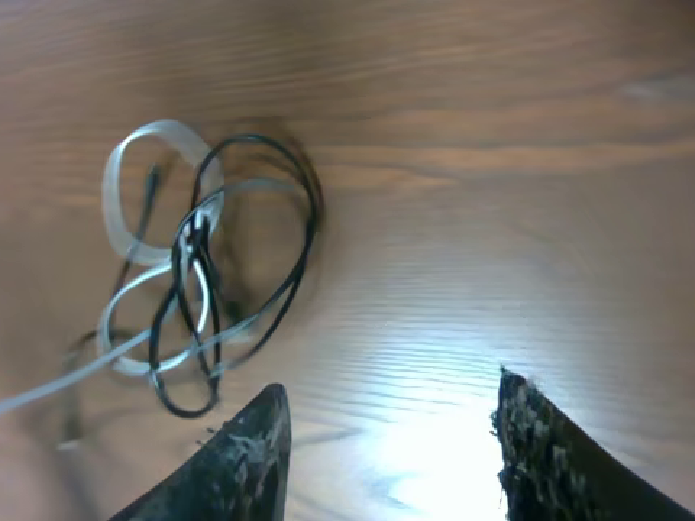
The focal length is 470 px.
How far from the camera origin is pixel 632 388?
0.898 ft

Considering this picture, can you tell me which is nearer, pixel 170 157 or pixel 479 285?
pixel 479 285

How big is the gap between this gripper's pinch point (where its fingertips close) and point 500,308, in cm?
22.8

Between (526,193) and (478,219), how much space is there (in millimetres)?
34

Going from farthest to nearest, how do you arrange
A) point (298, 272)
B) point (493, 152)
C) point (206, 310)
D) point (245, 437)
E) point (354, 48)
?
point (206, 310) > point (298, 272) > point (354, 48) > point (493, 152) > point (245, 437)

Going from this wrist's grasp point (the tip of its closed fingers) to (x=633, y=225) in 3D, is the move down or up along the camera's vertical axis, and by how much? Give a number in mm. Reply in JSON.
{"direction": "up", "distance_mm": 55}

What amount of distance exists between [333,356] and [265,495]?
27.6cm

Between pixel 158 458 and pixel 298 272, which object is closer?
pixel 298 272

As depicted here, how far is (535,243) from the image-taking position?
0.951ft

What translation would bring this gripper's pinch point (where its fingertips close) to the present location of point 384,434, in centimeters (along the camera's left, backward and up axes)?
(-2.1, -25.3, -9.5)

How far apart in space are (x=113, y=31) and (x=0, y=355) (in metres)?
0.36

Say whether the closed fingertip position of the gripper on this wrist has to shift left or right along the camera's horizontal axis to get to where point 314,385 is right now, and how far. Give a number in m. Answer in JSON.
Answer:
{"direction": "left", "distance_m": 0.031}

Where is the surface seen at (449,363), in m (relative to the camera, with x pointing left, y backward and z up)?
(-0.071, -0.321, -0.072)

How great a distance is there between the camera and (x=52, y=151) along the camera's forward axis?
46.5 centimetres

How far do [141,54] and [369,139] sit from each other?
224mm

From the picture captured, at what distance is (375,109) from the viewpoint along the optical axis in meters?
0.33

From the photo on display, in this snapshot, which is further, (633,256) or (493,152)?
(493,152)

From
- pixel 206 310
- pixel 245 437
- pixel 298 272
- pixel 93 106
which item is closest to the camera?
pixel 245 437

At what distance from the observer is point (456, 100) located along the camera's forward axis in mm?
301

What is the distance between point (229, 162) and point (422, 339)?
205 mm

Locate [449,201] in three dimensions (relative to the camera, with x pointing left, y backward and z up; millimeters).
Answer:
(-69, -310, 39)

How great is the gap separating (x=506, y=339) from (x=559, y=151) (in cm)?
12.4

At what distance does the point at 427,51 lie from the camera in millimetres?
306

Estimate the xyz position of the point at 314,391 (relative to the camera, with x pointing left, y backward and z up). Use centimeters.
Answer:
(2.4, -37.0, -10.2)

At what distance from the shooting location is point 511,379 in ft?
1.00

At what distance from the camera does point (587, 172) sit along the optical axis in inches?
10.75

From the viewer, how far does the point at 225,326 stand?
1.310 feet
